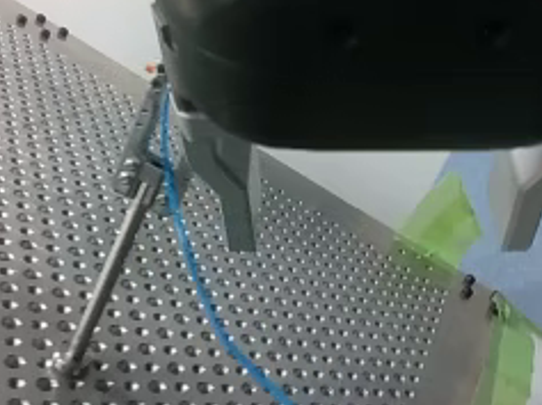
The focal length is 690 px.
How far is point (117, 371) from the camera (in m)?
0.37
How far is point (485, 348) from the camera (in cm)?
58.5
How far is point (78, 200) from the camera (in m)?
0.49
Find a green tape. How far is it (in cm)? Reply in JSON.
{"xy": [442, 229], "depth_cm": 71.9}
